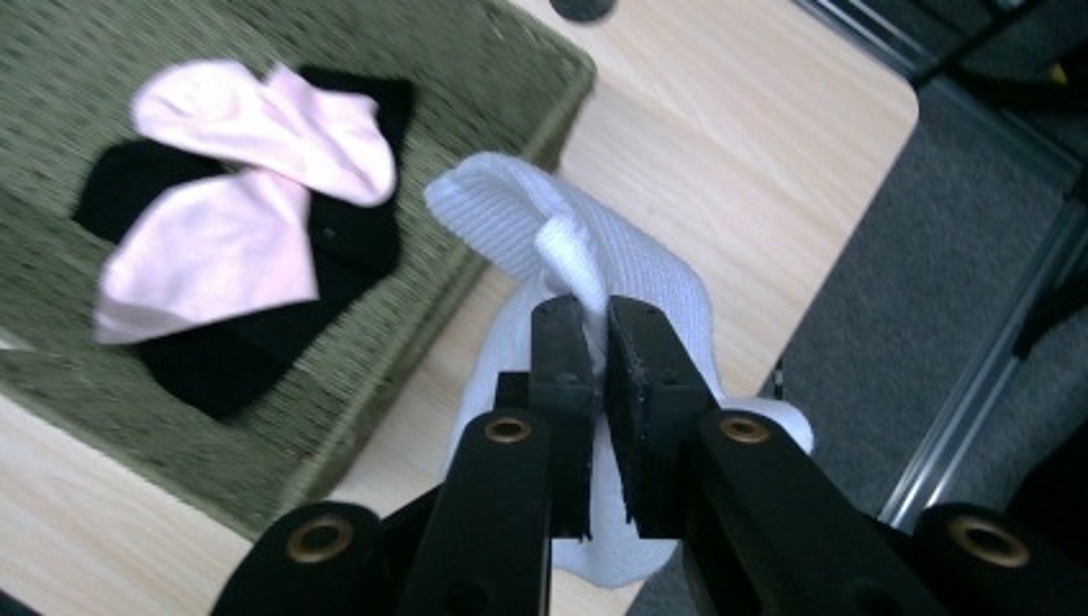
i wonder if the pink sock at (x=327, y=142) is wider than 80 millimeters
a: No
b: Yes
a
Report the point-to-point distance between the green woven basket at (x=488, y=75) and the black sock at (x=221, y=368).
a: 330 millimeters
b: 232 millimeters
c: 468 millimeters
b
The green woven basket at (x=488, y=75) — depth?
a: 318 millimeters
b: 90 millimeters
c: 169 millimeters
a
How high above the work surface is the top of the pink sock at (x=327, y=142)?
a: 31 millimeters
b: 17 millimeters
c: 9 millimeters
a
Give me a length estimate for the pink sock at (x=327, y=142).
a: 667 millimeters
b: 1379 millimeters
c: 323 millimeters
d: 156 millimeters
d
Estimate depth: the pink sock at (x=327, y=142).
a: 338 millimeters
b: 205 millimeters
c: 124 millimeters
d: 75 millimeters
a
